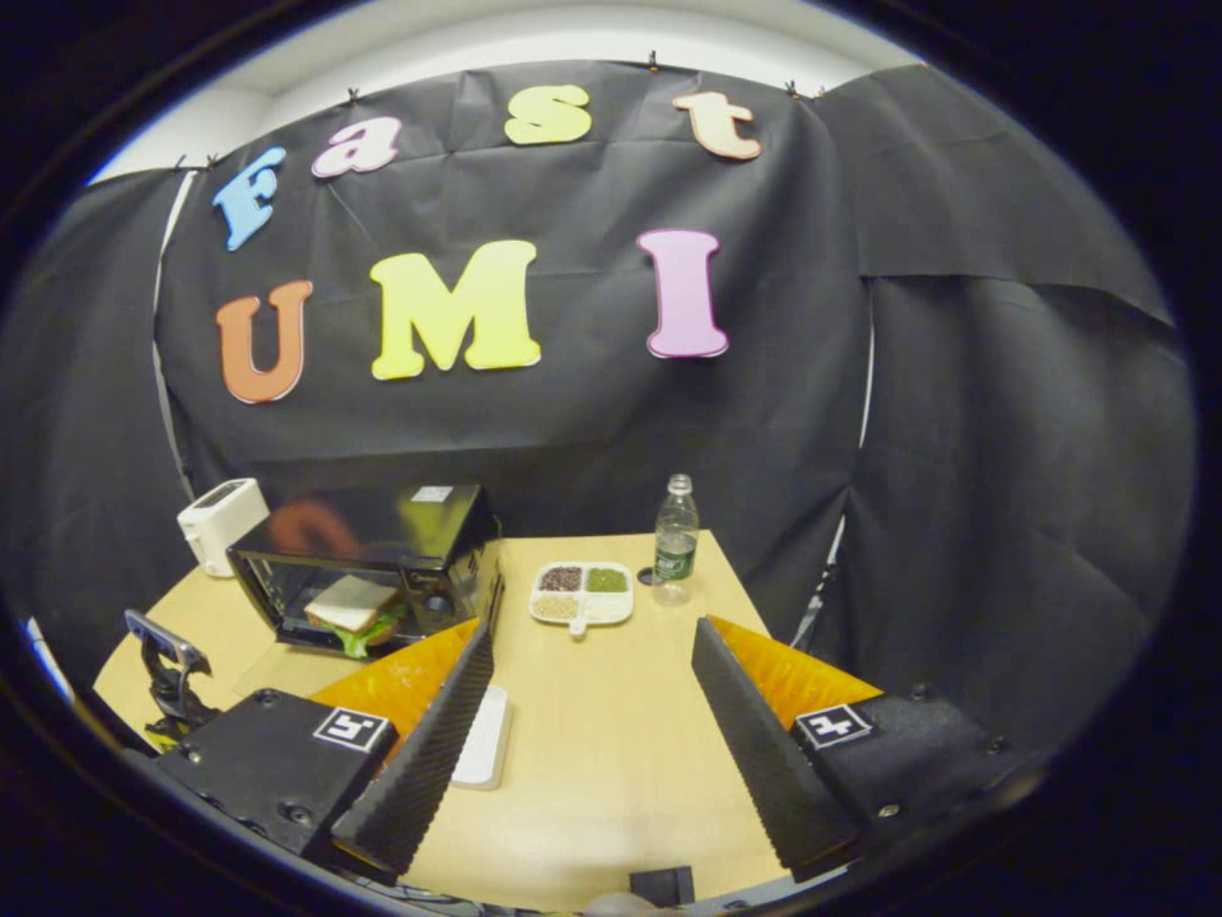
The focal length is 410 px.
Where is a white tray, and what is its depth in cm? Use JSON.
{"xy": [602, 606], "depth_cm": 57.3}
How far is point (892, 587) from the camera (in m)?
0.672
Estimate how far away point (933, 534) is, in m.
0.565
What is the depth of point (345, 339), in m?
0.693
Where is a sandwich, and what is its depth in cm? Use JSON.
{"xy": [354, 609], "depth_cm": 45.9}
